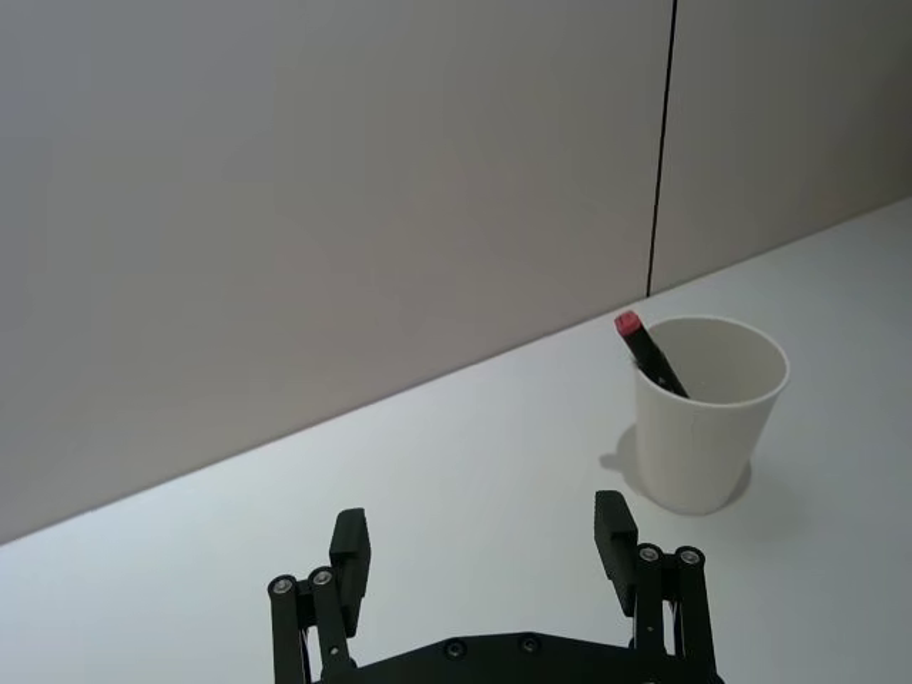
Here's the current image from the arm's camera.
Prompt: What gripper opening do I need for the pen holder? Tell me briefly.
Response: I'd say 0.072m.

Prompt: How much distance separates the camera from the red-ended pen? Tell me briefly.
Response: Roughly 0.321m.

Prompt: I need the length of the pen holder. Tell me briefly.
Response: 0.131m.

